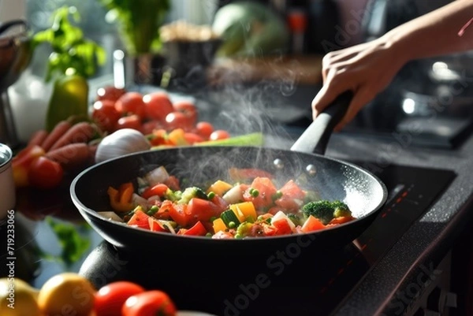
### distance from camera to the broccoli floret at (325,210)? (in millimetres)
It's about 935 mm away.

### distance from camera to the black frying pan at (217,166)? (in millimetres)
It's about 1068 mm away.

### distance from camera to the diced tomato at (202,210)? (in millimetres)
It's about 932 mm away.

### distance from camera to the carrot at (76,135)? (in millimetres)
It's about 1166 mm away.

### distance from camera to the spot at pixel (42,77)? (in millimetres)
It's about 1336 mm away.

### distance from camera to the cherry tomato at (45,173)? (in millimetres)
It's about 1099 mm away.

